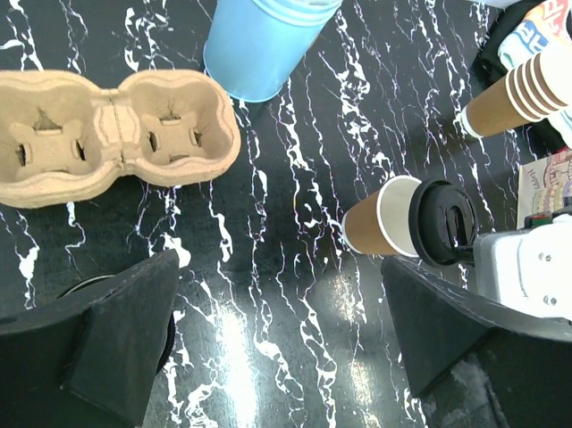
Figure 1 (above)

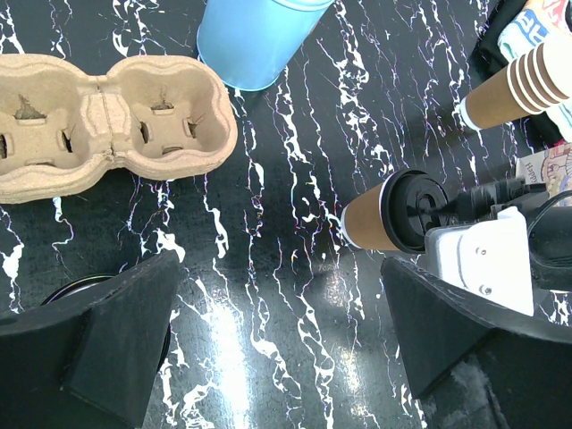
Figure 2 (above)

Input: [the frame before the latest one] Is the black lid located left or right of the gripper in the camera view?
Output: right
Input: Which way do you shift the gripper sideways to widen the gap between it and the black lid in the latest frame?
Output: left
